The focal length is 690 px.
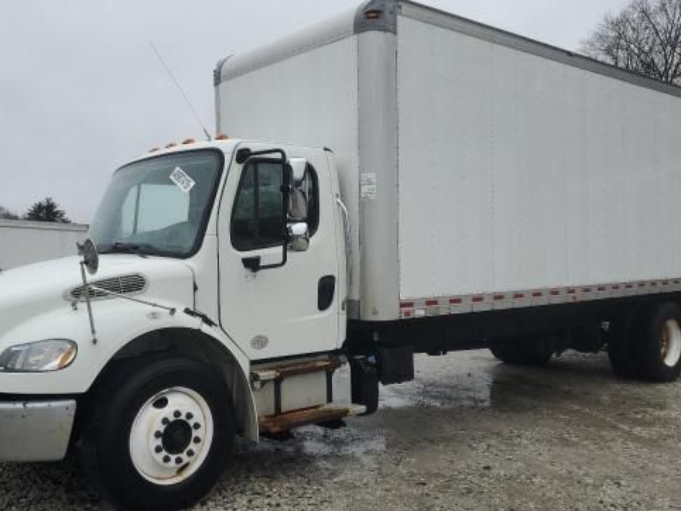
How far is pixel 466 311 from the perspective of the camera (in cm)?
630

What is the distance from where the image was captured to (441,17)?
6.02m

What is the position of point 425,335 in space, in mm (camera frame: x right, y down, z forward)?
(796, 743, 6465)

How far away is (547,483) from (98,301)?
3.54 m

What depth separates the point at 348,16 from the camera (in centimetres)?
567

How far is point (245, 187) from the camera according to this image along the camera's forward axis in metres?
5.05

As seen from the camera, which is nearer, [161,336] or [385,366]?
[161,336]

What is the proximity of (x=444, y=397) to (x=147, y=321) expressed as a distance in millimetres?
4915

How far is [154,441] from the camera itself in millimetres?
4398

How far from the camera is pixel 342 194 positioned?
18.8ft

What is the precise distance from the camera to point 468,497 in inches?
196

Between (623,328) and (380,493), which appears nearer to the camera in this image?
(380,493)

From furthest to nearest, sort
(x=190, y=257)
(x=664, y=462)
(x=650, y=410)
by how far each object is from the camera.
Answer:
1. (x=650, y=410)
2. (x=664, y=462)
3. (x=190, y=257)

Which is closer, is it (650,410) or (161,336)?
(161,336)

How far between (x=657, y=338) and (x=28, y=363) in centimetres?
771

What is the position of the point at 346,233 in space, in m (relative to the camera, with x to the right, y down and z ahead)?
(0.05, -0.18, 5.69)

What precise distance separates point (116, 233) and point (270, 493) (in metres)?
2.27

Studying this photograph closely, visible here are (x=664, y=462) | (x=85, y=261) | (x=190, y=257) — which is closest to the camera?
(x=85, y=261)

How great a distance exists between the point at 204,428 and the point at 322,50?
325 cm

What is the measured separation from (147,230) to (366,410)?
2.29m

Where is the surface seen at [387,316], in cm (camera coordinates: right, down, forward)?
(38, 50, 562)

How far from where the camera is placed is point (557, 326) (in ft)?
26.2

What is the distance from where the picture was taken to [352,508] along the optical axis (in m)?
4.76
